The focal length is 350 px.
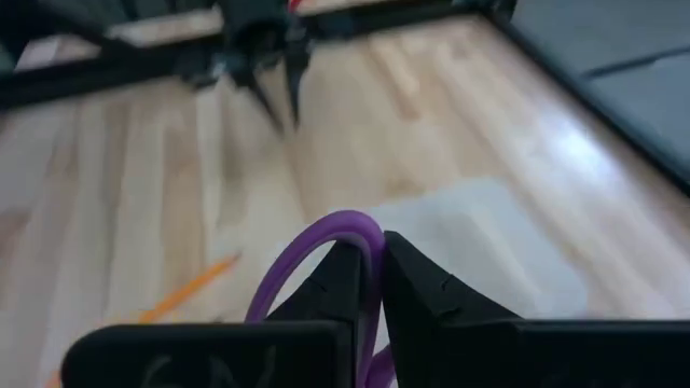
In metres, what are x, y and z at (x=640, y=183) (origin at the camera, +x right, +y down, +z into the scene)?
(0.299, -0.009, 0.347)

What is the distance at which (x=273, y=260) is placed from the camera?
12.59 inches

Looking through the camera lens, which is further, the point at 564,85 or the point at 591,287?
the point at 564,85

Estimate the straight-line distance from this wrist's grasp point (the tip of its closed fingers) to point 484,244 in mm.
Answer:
243

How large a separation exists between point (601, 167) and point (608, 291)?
14.1 cm

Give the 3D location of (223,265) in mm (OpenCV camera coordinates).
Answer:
(-107, 66, 319)

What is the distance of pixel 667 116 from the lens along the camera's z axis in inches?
58.82

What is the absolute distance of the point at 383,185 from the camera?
1.198 ft

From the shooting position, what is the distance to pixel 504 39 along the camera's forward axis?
51.4cm

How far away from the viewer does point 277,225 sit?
34.3cm

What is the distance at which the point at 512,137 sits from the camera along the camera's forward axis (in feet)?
1.297

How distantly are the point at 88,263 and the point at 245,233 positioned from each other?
0.482 ft

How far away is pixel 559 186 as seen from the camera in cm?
35.2

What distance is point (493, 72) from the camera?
468 millimetres

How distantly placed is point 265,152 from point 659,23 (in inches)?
101.66

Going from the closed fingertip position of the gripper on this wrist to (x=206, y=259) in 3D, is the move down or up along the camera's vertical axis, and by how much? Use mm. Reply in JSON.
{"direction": "down", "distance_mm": 42}

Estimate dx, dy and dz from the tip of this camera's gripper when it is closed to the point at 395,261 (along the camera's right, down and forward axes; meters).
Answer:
(0.002, -0.002, -0.024)

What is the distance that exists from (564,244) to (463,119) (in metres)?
0.179

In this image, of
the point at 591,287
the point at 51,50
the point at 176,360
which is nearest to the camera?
the point at 176,360

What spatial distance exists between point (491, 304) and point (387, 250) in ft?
0.108

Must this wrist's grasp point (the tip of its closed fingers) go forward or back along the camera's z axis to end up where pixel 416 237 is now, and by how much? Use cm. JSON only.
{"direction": "forward", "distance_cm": 21.7}

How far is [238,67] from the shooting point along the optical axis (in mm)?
348

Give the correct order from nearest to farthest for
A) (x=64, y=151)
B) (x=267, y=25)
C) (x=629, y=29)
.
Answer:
(x=267, y=25)
(x=64, y=151)
(x=629, y=29)

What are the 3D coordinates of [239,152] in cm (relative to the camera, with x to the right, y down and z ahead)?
(-11.6, -4.7, 40.5)

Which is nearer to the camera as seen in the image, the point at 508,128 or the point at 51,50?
the point at 508,128

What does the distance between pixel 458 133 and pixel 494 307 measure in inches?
14.52
